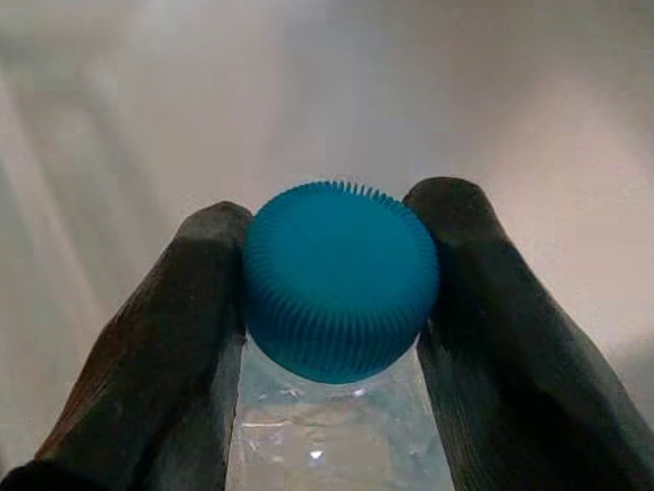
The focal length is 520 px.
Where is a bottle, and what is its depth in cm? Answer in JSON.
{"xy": [317, 335], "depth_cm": 7.2}
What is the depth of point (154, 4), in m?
0.264
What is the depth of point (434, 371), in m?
0.079
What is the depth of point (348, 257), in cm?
7.6
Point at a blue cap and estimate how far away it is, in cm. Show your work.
Position in the image: (340, 261)
Edge pixels: (341, 182), (341, 382)
Span in pixels = 382 - 182 = 200 px
Physical span ≈ 3.0 cm
Depth = focal length × physical span / span in pixels = 520 × 3.0 / 200 = 7.8 cm
